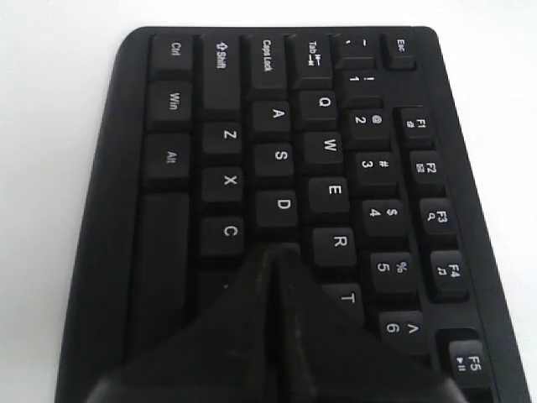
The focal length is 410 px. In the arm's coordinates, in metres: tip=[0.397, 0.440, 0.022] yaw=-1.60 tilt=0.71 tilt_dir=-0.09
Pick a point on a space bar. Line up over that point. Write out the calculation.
Space bar: pixel (159, 268)
Spot straight below the gripper: (269, 304)
Offset right in the image ≈ -0.036 m
Offset up in the image ≈ 0.011 m
Image right, in the arm's axes = (cos(yaw), sin(yaw)) = (cos(-1.60), sin(-1.60)) = (-0.029, -1.000)
Image up, in the arm's axes = (-sin(yaw), cos(yaw)) = (1.000, -0.029)
Move = offset right * image right + offset up * image up = -0.036 * (-0.029, -1.000) + 0.011 * (1.000, -0.029) = (0.012, 0.036) m
New position = tip + move = (0.397, 0.440) + (0.012, 0.036) = (0.409, 0.476) m
Distance to move = sqrt(0.012^2 + 0.036^2) = 0.038 m
Already lined up (within 0.02 m)? 0.038 >= 0.02, so no
